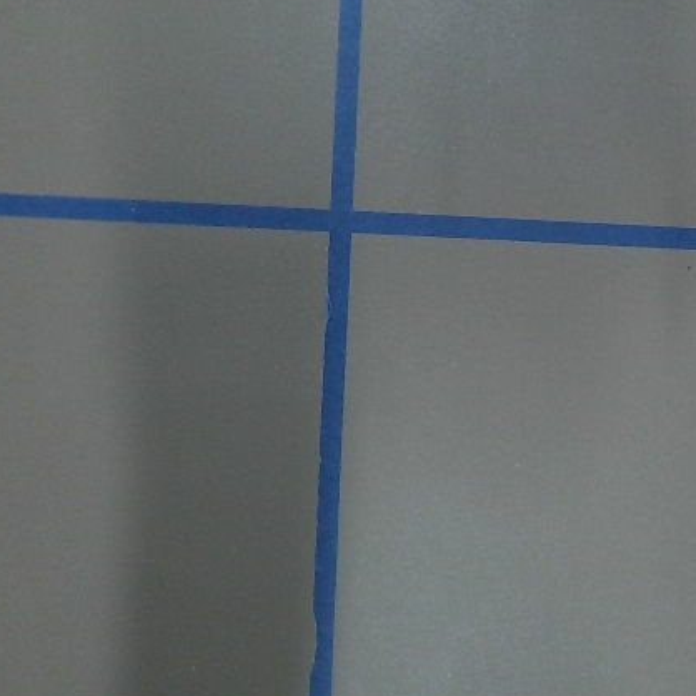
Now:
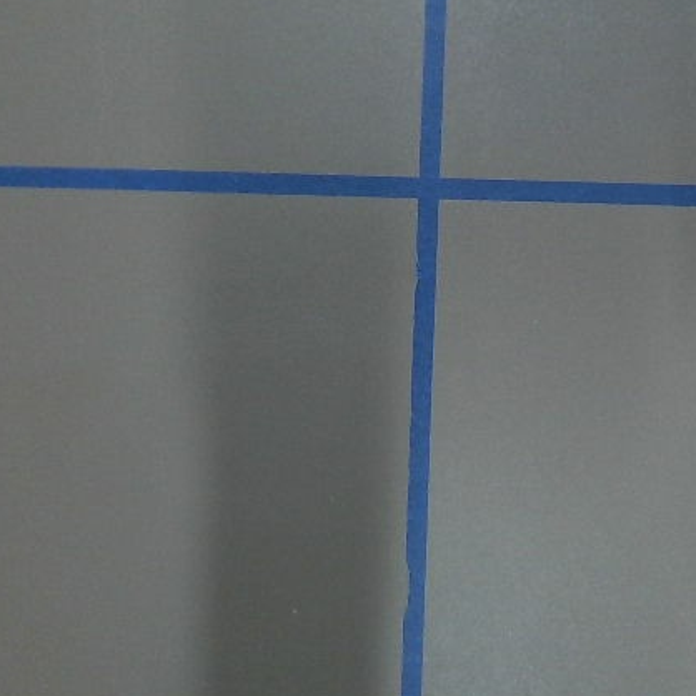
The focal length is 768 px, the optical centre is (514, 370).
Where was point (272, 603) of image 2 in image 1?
[170, 657]
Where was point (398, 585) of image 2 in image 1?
[306, 637]
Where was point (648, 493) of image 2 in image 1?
[568, 541]
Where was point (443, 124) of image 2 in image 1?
[357, 153]
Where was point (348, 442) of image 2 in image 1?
[253, 487]
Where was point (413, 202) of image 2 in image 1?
[325, 235]
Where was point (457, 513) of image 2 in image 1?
[368, 562]
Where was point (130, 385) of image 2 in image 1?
[17, 426]
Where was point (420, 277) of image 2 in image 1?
[331, 314]
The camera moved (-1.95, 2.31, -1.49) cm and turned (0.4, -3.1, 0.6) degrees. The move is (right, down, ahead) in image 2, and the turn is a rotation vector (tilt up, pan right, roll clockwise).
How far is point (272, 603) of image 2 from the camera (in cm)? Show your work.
Match in image 1: (170, 657)
Lens distortion: small
With the camera's turn undone = (170, 657) rotated by (-0.4, 3.1, -0.6) degrees = (221, 660)
Shift in y = 660 − 603 = 57 px
Pixels from centre = 660 − 370 = 290 px
Depth = (focal length × move down − pixels from centre × move ahead) ÷ shift = (768 × 2.31 − 290 × (-1.49)) ÷ 57 = (1774.08 − (-432.1)) ÷ 57 = 2206.18 ÷ 57 = 38.7 cm
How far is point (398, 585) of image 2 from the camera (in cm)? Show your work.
Match in image 1: (306, 637)
Lens distortion: small
With the camera's turn undone = (306, 637) rotated by (-0.4, 3.1, -0.6) degrees = (352, 641)
Shift in y = 641 − 585 = 56 px
Pixels from centre = 641 − 370 = 271 px
Depth = (focal length × move down − pixels from centre × move ahead) ÷ shift = (768 × 2.31 − 271 × (-1.49)) ÷ 56 = (1774.08 − (-403.79)) ÷ 56 = 2177.87 ÷ 56 = 38.9 cm
